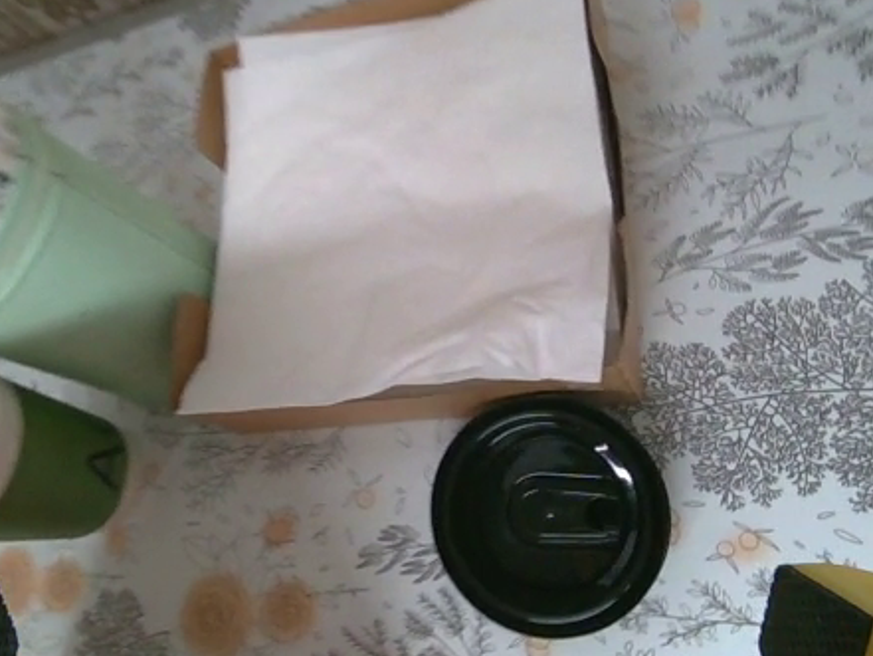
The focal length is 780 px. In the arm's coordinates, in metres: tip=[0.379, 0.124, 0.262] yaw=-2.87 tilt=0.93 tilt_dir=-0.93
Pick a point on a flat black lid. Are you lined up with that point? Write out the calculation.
Flat black lid: at (549, 514)
Where the gripper would land if it went straight down: (659, 626)
Gap right in the image ≈ -0.034 m
Gap up in the image ≈ 0.043 m
Image right, in the arm's axes = (cos(yaw), sin(yaw)) = (cos(-2.87), sin(-2.87)) = (-0.963, -0.268)
Image up, in the arm's axes = (-sin(yaw), cos(yaw)) = (0.268, -0.963)
Move = gap right × image right + gap up × image up = -0.034 × (-0.963, -0.268) + 0.043 × (0.268, -0.963) = (0.044, -0.032) m
Goal = tip + move = (0.379, 0.124) + (0.044, -0.032) = (0.423, 0.092) m
Length of the move = √(0.044² + (-0.032)²) = 0.054 m
Lined up (within 0.02 m)? 0.054 ≥ 0.02, so no
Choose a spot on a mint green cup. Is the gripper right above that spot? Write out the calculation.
Mint green cup: at (58, 272)
Where the gripper would land if it went straight down: (659, 626)
Gap right in the image ≈ -0.207 m
Gap up in the image ≈ 0.143 m
Image right, in the arm's axes = (cos(yaw), sin(yaw)) = (cos(-2.87), sin(-2.87)) = (-0.963, -0.268)
Image up, in the arm's axes = (-sin(yaw), cos(yaw)) = (0.268, -0.963)
Move = gap right × image right + gap up × image up = -0.207 × (-0.963, -0.268) + 0.143 × (0.268, -0.963) = (0.238, -0.082) m
Goal = tip + move = (0.379, 0.124) + (0.238, -0.082) = (0.617, 0.042) m
Length of the move = √(0.238² + (-0.082)²) = 0.252 m
Lined up (within 0.02 m)? 0.252 ≥ 0.02, so no
